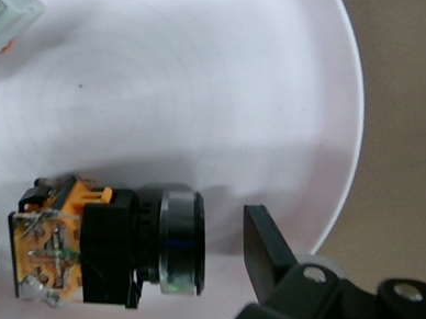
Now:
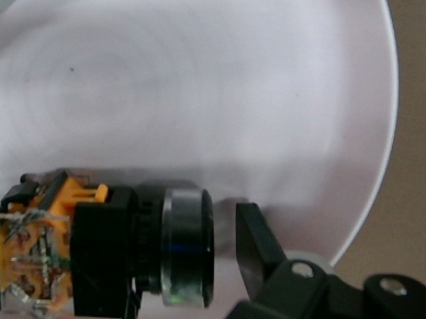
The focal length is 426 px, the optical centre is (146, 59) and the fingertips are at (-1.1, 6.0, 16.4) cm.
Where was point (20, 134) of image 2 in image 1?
[33, 142]
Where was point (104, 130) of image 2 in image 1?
[109, 139]
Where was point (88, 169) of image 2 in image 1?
[94, 173]
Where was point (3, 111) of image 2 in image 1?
[19, 122]
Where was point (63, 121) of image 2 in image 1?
[71, 131]
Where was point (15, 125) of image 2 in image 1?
[29, 135]
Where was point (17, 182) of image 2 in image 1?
[31, 185]
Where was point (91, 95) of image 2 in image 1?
[97, 109]
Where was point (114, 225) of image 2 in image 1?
[118, 223]
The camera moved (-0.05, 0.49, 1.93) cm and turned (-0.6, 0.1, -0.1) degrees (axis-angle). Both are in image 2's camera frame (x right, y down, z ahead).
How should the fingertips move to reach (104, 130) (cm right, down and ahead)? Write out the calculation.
Same point in image 1: (109, 139)
Lens distortion: small
Corrected for the turn = (109, 139) rotated by (0.6, -0.1, 0.1) degrees = (108, 134)
Shift in x = 108 - 104 = 4 px, too small to triangulate
Depth ≈ 14.7 cm
Right of the camera = (x - centre x) · depth / focal length = (104 - 146) · 14.7 / 426 = -1.4 cm
Down from the camera = (y - centre y) · depth / focal length = (130 - 59) · 14.7 / 426 = 2.5 cm
From the fingertips = (right, down, depth) - fingertips = (-1.4, 2.5, 14.7) - (-1.1, 6.0, 16.4) = (-0.3, -3.5, -1.7) cm
Is that point where the fingertips would close? no
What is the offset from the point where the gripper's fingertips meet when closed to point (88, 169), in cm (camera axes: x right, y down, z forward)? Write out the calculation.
Same point in image 1: (94, 173)
Lens distortion: small
Corrected for the turn = (94, 173) rotated by (0.6, -0.1, 0.1) degrees = (93, 168)
Shift in x = 93 - 88 = 5 px, too small to triangulate
Depth ≈ 15.0 cm
Right of the camera = (x - centre x) · depth / focal length = (88 - 146) · 15.0 / 426 = -2.0 cm
Down from the camera = (y - centre y) · depth / focal length = (169 - 59) · 15.0 / 426 = 3.9 cm
From the fingertips = (right, down, depth) - fingertips = (-2.0, 3.9, 15.0) - (-1.1, 6.0, 16.4) = (-0.9, -2.1, -1.4) cm
Is that point where the fingertips would close? no
